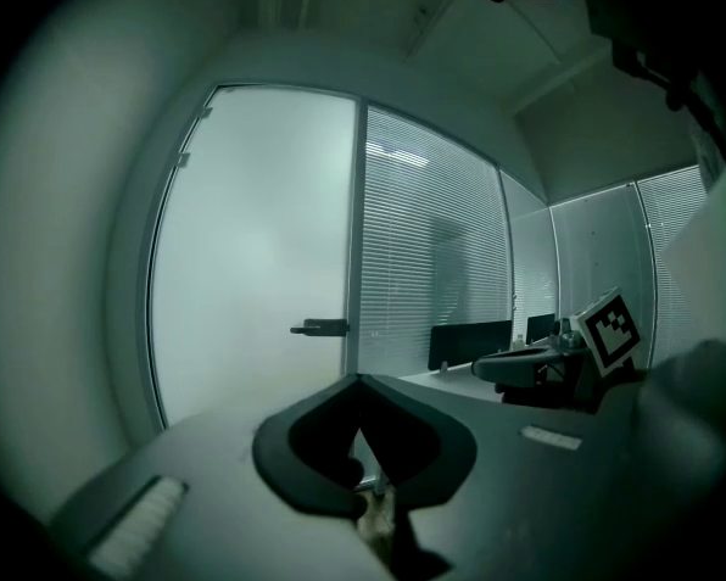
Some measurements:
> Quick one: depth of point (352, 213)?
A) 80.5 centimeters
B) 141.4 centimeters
A
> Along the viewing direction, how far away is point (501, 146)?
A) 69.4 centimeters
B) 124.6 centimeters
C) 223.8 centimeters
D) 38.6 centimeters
B
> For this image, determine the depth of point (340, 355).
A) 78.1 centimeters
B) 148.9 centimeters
A
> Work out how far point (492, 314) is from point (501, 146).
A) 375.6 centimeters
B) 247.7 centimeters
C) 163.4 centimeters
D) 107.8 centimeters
C
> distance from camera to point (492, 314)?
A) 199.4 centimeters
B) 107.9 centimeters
B
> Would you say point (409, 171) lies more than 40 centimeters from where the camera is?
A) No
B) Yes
B
